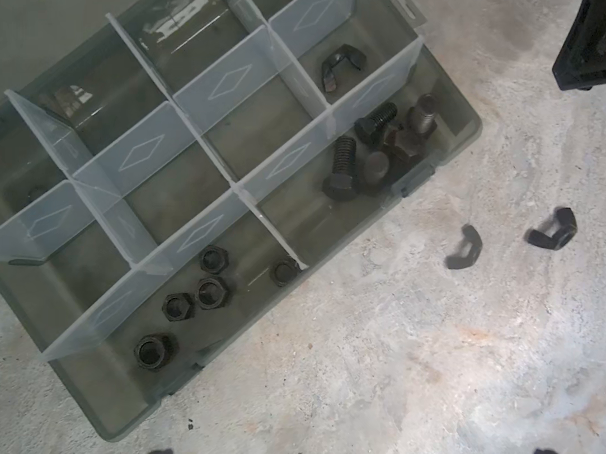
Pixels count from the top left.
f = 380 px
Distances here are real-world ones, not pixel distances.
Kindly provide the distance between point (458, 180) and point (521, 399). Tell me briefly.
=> They're about 15.9 cm apart.
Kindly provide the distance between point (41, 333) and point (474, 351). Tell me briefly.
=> They're about 28.3 cm apart.
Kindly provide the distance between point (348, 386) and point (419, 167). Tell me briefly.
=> They're about 15.3 cm apart.
